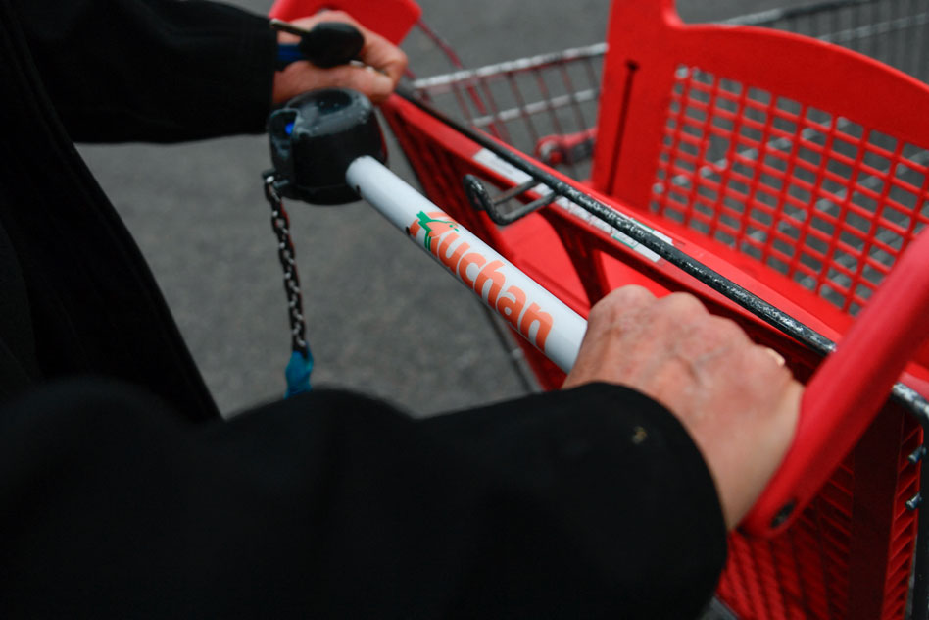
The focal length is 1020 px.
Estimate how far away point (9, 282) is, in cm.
62.1
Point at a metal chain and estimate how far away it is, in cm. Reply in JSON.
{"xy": [288, 266], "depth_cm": 70.8}
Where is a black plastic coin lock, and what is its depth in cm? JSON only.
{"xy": [322, 144], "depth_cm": 68.2}
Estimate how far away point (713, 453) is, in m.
0.454
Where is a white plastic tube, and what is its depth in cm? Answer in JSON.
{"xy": [472, 262], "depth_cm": 57.7}
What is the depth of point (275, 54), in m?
0.780
